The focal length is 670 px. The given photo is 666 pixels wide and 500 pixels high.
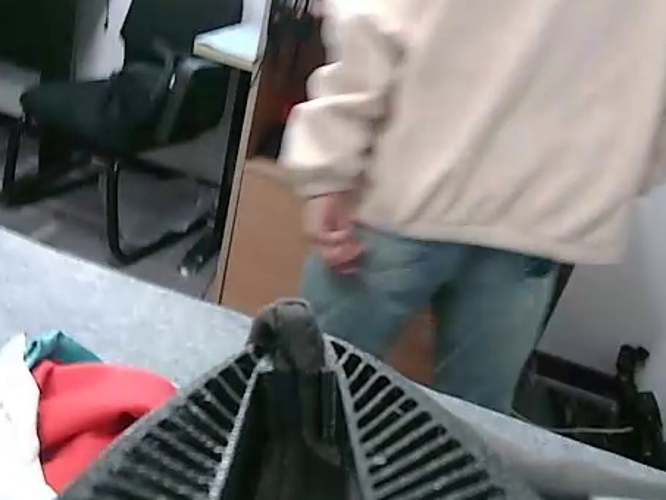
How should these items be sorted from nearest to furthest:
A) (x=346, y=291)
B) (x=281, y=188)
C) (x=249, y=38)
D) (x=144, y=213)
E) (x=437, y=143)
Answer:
(x=437, y=143) < (x=346, y=291) < (x=281, y=188) < (x=249, y=38) < (x=144, y=213)

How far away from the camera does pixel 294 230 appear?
1273 mm

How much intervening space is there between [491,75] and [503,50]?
28 millimetres

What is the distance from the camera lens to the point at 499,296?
2.955 ft

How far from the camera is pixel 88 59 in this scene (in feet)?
7.50

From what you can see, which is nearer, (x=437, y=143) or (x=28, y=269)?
(x=28, y=269)

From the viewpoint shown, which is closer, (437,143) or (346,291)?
(437,143)

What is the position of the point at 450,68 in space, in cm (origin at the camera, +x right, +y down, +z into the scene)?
(13.0, -20.1, 73.7)

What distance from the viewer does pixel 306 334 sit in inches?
4.56

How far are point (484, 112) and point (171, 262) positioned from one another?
141.2 centimetres

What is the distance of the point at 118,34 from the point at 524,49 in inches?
72.79

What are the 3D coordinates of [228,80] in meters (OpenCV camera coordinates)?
(-0.308, -0.501, 1.957)

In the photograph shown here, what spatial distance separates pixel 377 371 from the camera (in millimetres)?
110

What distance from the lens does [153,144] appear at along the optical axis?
6.007ft

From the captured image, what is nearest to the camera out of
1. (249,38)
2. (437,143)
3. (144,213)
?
(437,143)

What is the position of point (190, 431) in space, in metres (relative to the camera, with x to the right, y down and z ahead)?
(-0.020, 0.026, 0.097)

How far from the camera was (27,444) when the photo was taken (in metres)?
0.42

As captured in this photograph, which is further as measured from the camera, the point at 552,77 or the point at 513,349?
the point at 513,349

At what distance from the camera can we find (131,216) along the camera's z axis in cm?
214.2

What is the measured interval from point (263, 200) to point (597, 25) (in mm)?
704

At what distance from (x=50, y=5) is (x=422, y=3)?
1.91 metres

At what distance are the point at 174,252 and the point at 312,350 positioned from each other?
1.98m

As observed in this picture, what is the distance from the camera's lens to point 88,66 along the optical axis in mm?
2298
